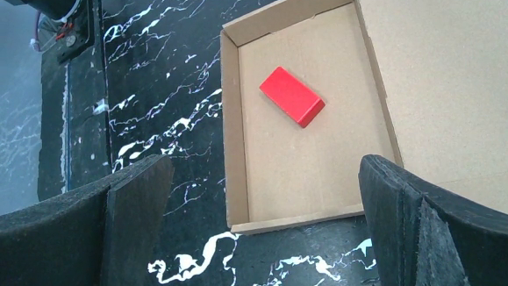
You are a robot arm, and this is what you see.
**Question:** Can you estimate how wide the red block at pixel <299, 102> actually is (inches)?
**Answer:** 1.1 inches

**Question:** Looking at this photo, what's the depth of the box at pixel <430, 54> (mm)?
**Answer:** 251 millimetres

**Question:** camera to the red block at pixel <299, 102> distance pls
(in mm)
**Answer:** 297 millimetres

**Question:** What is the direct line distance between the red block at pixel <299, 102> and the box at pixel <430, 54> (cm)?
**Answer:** 10.9 centimetres

